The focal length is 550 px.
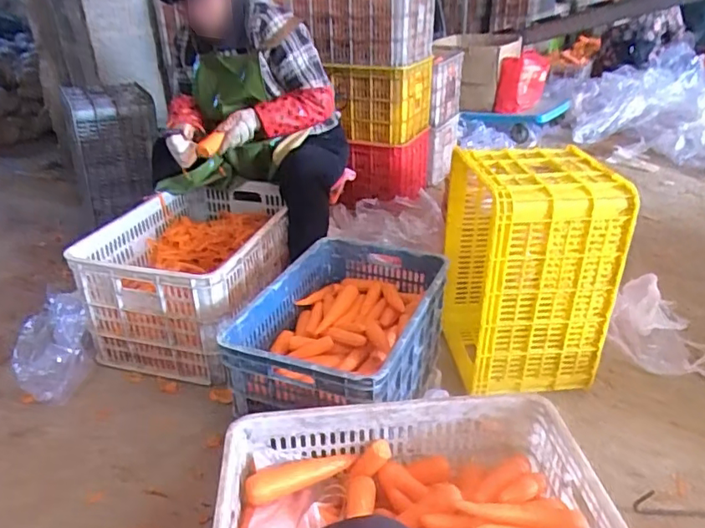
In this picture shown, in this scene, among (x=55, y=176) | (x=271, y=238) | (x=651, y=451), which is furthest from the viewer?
(x=55, y=176)

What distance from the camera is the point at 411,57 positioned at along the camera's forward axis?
2056 mm

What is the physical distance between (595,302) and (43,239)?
6.022ft

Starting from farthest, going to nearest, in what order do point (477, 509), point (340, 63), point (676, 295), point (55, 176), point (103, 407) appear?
point (55, 176)
point (340, 63)
point (676, 295)
point (103, 407)
point (477, 509)

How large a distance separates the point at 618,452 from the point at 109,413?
1133 mm

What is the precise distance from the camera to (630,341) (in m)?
1.511

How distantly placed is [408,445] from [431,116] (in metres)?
1.632

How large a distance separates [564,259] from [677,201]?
159.2 centimetres

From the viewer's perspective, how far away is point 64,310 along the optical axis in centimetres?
157.5

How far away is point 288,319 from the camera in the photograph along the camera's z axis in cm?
135.3

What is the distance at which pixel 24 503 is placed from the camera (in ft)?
3.598

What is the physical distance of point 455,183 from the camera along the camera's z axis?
146.5 centimetres

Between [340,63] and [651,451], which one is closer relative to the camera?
[651,451]

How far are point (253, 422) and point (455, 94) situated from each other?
198.7 centimetres

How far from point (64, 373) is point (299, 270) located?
1.956 ft

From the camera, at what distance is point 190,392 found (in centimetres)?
136.7

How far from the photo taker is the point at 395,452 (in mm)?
945

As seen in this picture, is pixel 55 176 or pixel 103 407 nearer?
pixel 103 407

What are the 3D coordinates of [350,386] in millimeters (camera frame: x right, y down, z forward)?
(-3, 224, 1012)

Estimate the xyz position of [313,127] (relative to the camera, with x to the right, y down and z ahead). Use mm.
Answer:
(-118, -411, 1666)

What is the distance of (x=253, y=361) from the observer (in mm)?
1076

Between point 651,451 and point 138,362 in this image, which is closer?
point 651,451

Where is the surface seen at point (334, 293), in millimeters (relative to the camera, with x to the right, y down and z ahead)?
(-48, 77, 1439)
